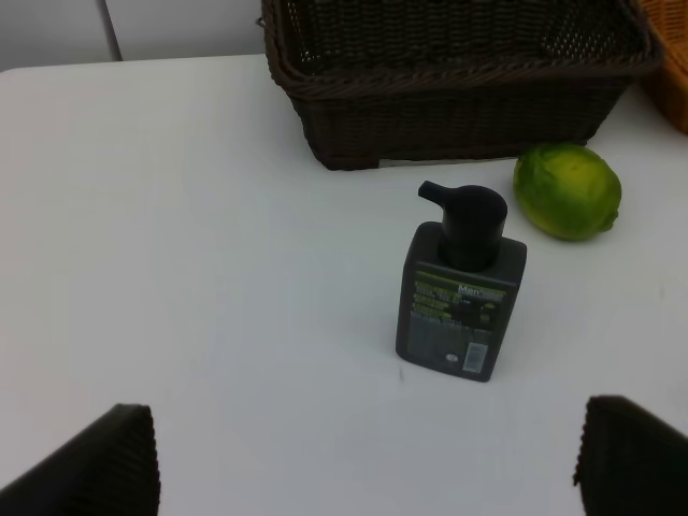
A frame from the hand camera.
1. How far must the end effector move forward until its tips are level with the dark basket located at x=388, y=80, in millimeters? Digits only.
369
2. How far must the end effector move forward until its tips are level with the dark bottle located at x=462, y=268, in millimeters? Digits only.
215
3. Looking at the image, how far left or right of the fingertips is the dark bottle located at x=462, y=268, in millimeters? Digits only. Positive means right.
+58
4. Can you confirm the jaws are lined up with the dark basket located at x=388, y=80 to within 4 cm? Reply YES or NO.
YES
